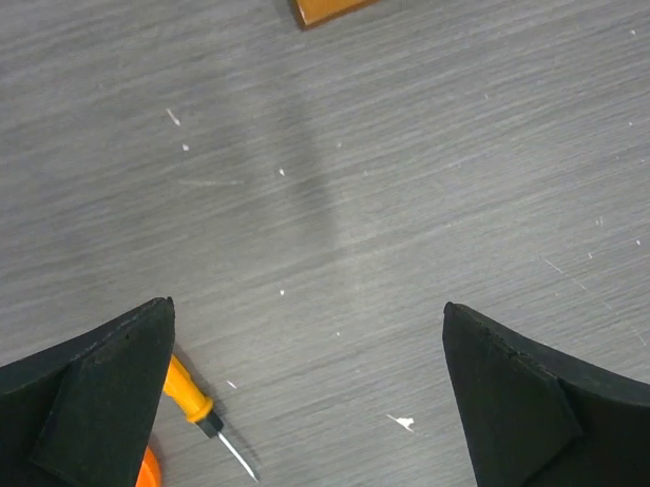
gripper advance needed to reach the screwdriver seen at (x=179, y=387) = 32 millimeters
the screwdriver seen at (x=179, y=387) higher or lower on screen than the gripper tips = lower
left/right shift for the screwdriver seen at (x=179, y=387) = 78 millimeters to the left
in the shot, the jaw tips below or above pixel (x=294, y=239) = below
